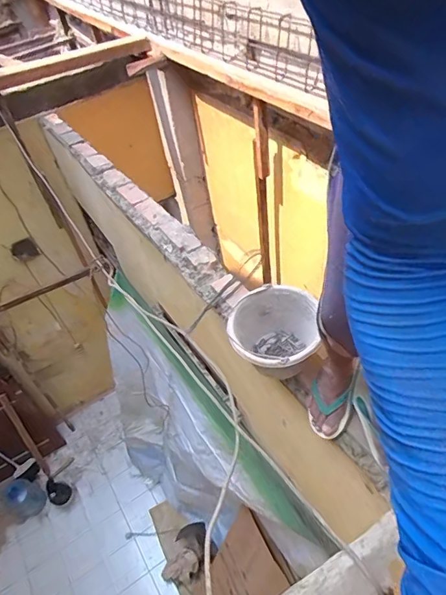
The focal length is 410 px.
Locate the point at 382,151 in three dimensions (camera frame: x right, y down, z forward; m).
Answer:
(0.076, -0.070, 0.198)

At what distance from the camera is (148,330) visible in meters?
2.619

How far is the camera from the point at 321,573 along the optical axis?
652 millimetres

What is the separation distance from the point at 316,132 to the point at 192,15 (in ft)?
3.173

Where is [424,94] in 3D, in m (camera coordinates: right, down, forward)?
(0.087, -0.088, 0.179)

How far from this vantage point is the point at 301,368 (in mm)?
1127

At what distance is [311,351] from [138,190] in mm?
1250

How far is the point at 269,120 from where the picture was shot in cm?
203.0

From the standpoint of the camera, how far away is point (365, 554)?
2.124ft

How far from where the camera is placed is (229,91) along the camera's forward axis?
7.917 ft

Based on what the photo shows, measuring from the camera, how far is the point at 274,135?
6.834ft

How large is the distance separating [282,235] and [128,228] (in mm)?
965

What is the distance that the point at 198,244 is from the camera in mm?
1555

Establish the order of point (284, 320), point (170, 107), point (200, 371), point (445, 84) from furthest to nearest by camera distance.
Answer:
point (170, 107) → point (200, 371) → point (284, 320) → point (445, 84)

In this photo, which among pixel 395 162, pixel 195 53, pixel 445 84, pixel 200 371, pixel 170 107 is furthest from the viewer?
pixel 170 107

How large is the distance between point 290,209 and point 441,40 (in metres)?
2.302

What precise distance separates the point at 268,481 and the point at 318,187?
147.8cm

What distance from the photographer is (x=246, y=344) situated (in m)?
1.217

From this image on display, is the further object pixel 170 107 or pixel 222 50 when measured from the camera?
pixel 170 107

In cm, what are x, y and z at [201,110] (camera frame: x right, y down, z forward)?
(-13.2, -117.4, 259.9)

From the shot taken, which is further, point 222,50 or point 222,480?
point 222,480

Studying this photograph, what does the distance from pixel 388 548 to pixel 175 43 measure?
2.587 meters

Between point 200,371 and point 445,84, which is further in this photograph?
point 200,371
